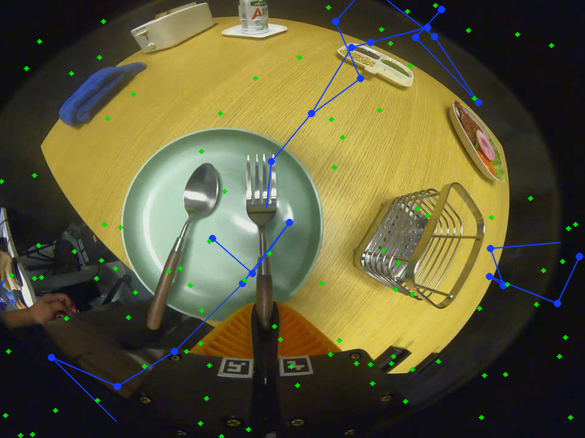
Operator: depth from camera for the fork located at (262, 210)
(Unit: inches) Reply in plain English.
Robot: Roughly 6.6 inches from the viewpoint.
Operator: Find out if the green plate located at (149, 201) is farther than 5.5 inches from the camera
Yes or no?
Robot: Yes.
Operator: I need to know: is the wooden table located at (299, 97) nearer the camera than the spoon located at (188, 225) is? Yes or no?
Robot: No.
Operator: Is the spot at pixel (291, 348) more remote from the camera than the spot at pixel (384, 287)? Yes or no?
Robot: No.
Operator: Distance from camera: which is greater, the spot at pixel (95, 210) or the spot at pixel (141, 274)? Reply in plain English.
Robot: That would be the spot at pixel (95, 210).
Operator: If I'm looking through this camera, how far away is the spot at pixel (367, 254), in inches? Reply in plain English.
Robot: Estimated at 7.3 inches.
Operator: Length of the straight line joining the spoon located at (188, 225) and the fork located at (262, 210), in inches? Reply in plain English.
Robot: About 3.1 inches.
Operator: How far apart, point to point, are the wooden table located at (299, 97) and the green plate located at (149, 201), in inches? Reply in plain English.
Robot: Looks like 9.3 inches.
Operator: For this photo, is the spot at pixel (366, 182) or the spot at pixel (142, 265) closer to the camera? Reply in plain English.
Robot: The closer one is the spot at pixel (142, 265).
